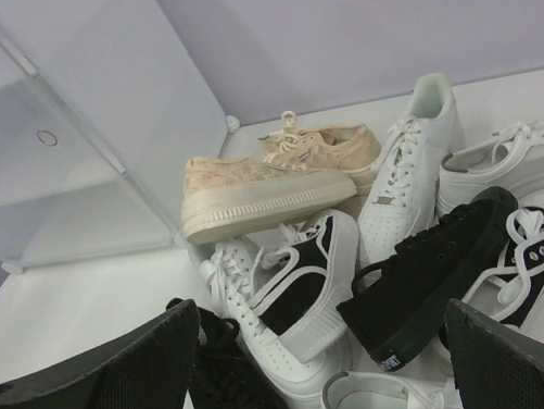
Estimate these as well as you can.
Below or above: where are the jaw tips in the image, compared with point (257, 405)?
Above

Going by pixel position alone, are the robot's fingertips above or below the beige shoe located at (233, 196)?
Below

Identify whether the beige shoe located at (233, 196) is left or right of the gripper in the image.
Left

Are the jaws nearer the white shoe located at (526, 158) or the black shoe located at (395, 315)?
The black shoe

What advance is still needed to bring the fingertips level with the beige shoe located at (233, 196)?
Approx. 255 mm

